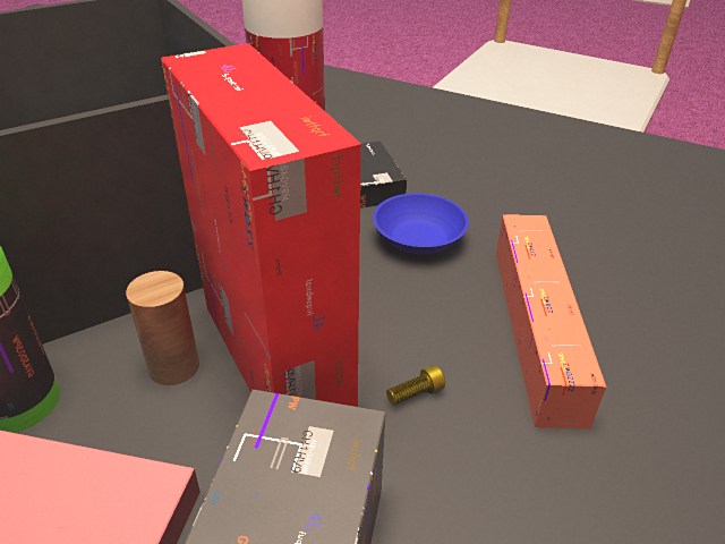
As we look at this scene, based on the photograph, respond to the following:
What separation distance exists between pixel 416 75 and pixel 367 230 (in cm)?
215.4

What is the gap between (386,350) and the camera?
0.50 metres

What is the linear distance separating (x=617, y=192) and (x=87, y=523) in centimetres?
57.7

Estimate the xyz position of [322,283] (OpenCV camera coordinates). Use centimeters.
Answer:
(-2.2, 0.7, 35.8)

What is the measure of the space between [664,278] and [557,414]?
0.701 ft

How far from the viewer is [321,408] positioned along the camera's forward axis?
0.35 metres

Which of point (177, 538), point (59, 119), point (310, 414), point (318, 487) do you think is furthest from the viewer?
point (59, 119)

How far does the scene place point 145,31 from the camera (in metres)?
0.66

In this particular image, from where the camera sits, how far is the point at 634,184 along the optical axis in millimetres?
696

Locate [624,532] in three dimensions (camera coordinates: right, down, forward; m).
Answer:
(0.155, 0.154, 0.384)

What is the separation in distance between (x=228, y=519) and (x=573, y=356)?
0.820 ft

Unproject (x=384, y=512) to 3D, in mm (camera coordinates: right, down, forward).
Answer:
(13, 146, 392)

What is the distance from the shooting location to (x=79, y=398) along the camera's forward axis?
457mm

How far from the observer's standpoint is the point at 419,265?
58.0cm

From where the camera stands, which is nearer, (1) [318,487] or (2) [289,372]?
(1) [318,487]

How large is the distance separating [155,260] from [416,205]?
252 millimetres

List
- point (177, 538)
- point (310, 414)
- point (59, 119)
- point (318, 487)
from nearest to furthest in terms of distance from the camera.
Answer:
point (318, 487)
point (310, 414)
point (177, 538)
point (59, 119)

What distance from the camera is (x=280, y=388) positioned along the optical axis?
0.39 m

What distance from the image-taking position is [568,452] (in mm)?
427

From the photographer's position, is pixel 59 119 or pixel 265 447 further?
pixel 59 119

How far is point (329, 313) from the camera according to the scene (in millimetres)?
374

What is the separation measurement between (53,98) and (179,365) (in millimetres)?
352

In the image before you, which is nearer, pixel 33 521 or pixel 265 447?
pixel 265 447
